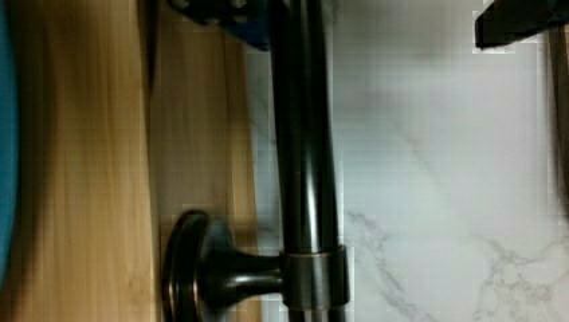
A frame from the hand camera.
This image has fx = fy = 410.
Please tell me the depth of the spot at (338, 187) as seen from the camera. 238 mm
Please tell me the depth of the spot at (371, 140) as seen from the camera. 236 mm
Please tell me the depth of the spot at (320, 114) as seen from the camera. 151 mm
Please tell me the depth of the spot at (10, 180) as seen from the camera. 100 mm
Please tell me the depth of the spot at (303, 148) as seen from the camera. 149 mm
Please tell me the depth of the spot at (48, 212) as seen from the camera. 120 mm
